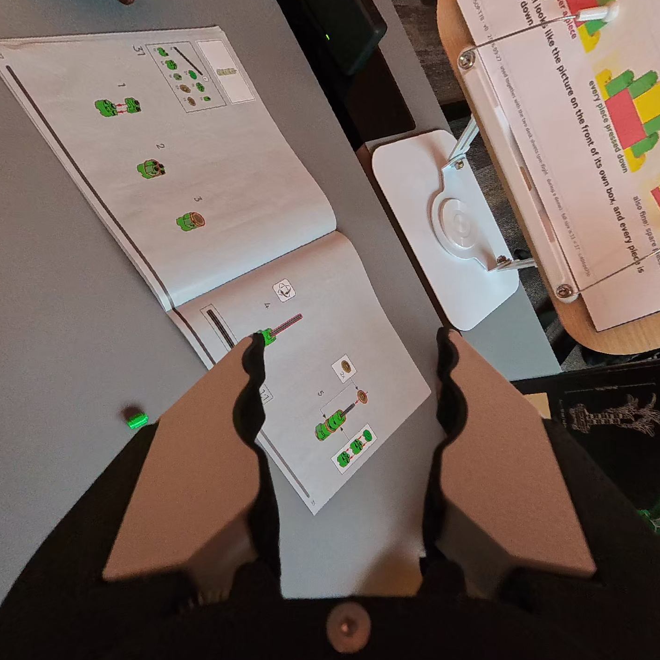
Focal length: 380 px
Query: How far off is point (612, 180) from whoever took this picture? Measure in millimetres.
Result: 276 millimetres
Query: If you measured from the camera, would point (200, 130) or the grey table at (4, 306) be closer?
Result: the grey table at (4, 306)
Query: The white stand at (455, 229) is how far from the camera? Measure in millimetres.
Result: 449 millimetres
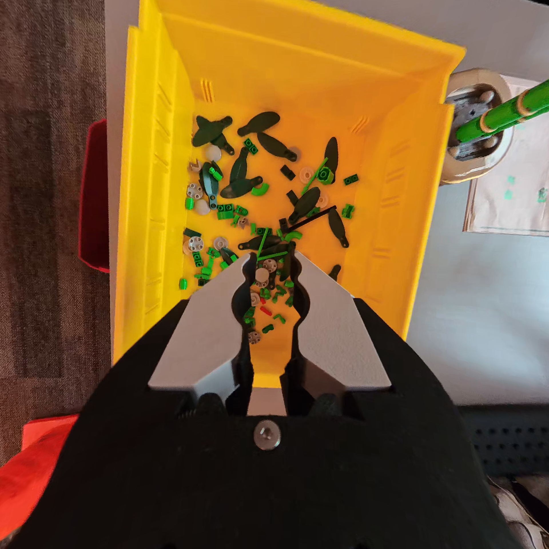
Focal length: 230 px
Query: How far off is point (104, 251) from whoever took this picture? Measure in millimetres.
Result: 700 millimetres
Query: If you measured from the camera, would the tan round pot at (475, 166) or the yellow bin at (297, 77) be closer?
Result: the yellow bin
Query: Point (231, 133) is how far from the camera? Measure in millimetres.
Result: 237 millimetres
